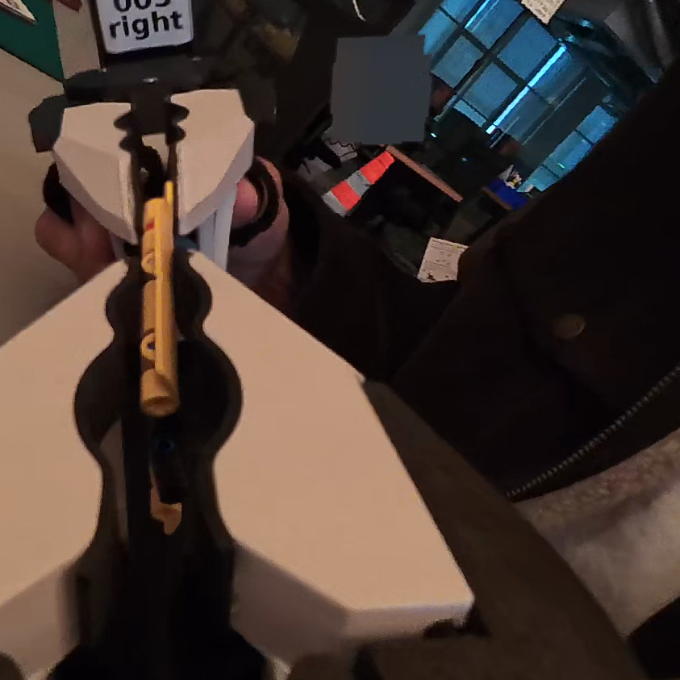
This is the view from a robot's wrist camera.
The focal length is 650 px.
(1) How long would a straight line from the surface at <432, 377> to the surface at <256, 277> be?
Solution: Around 4.4 in.
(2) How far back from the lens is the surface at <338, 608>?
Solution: Around 2.7 in.
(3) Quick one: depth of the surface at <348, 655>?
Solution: Around 2.6 in.
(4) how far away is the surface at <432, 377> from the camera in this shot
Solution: Around 14.6 in.
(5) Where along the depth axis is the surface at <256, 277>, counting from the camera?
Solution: Around 12.5 in.
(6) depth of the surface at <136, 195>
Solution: Around 6.3 in.
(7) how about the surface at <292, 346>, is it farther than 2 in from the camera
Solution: Yes.
